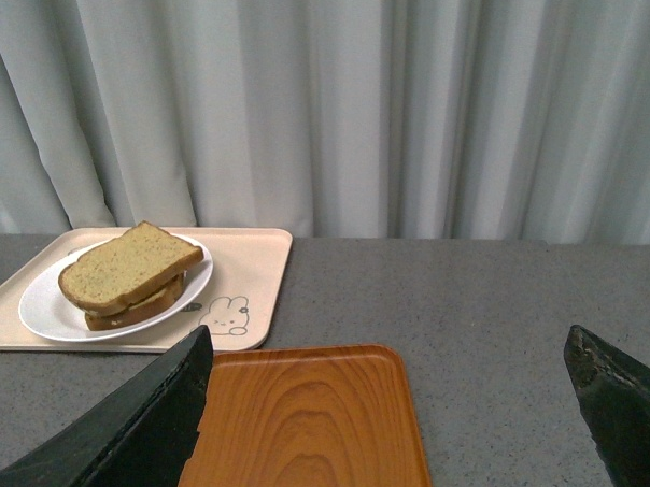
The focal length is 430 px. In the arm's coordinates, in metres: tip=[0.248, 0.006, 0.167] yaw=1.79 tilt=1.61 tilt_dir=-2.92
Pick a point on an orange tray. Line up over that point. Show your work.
Orange tray: at (297, 419)
Where the gripper would land: below the picture
Offset right in the picture ≈ -0.062 m
Offset up in the picture ≈ 0.200 m
Picture right, in the arm's axes = (cos(yaw), sin(yaw)) = (cos(1.79), sin(1.79)) = (-0.217, 0.976)
Picture up, in the arm's axes = (-sin(yaw), cos(yaw)) = (-0.976, -0.217)
Move = offset right · picture right + offset up · picture up = -0.062 · (-0.217, 0.976) + 0.200 · (-0.976, -0.217) = (-0.182, -0.104) m
New position = tip + move = (0.248, 0.006) + (-0.182, -0.104) = (0.066, -0.098) m
Distance to move = √((-0.182)² + (-0.104)²) = 0.210 m
Lined up before moving (within 0.02 m)? 0.210 ≥ 0.02, so no
